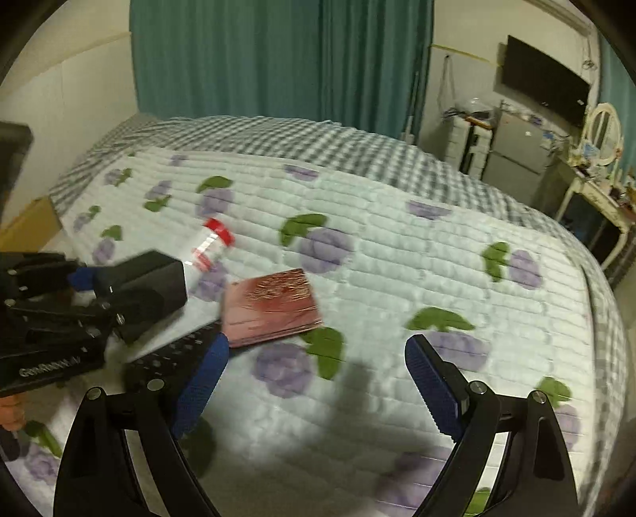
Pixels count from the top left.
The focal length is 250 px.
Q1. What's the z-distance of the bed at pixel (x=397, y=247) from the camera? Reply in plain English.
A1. I'd say 204 mm.

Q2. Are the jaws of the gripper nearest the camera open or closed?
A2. Wide open

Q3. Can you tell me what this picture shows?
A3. A robot's gripper and a second robotic arm reach over a bed with a floral quilt, where a few small items lie, in a bedroom with green curtains and a wall-mounted TV.

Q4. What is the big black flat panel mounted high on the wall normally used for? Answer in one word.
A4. Watching

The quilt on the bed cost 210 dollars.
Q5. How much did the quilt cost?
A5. The quilt cost 210 dollars.

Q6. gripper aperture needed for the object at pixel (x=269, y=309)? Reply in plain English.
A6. I'd put it at 69 mm.

